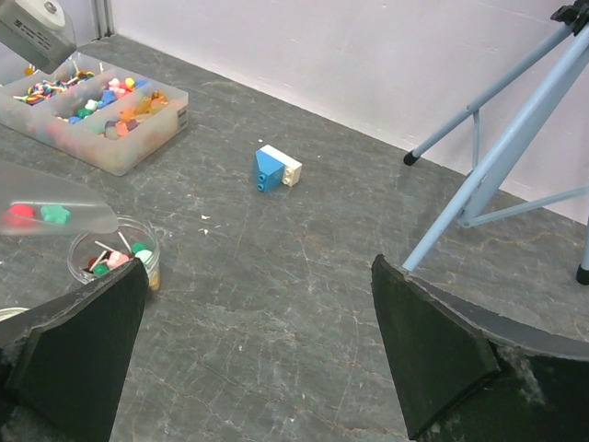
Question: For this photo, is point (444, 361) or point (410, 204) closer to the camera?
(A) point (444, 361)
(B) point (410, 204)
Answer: A

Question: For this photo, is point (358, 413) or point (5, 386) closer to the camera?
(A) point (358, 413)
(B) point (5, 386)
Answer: B

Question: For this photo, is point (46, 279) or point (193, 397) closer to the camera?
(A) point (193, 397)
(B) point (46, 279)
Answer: A

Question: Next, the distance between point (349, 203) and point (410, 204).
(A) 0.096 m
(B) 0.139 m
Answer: A

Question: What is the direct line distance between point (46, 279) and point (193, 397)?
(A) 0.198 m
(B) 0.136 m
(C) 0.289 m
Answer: A

